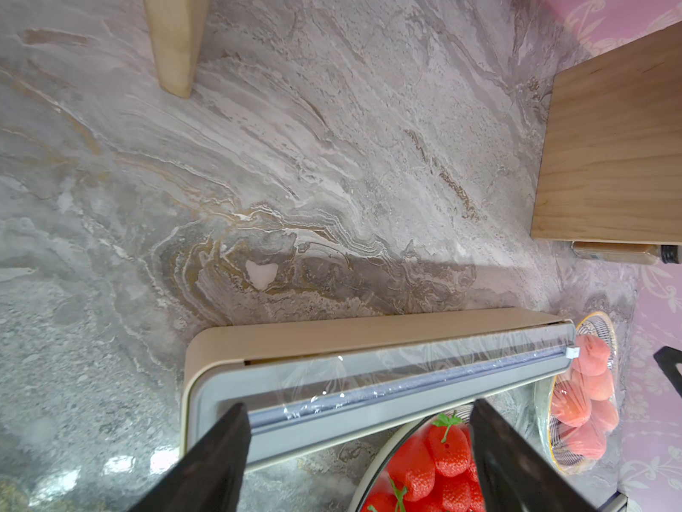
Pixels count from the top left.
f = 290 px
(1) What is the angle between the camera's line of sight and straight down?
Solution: About 28 degrees
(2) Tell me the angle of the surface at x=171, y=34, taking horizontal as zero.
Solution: About 89 degrees
